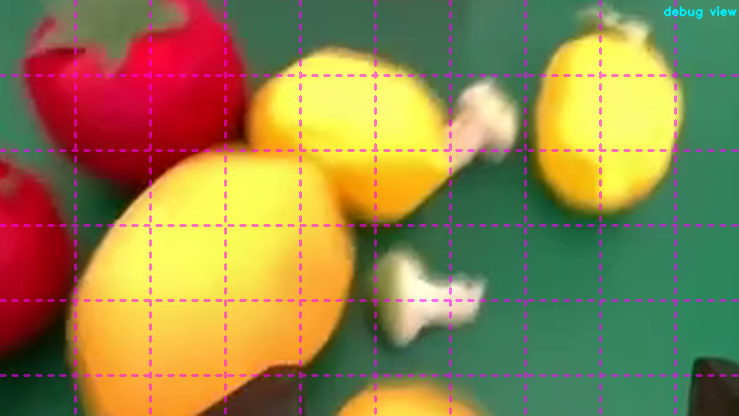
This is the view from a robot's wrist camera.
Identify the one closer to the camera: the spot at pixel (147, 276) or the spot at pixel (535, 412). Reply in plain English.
The spot at pixel (147, 276) is in front.
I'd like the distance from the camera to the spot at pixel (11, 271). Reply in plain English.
I'd say 22.9 centimetres.
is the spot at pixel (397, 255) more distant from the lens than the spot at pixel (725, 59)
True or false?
false
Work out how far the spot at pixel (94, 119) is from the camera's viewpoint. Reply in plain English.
24.5 centimetres or so.
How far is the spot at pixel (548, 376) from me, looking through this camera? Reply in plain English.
Somewhere near 27.7 centimetres.
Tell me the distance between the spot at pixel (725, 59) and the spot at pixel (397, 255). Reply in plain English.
Close to 18.2 centimetres.
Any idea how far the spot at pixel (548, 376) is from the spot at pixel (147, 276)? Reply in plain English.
It's about 14.1 centimetres.
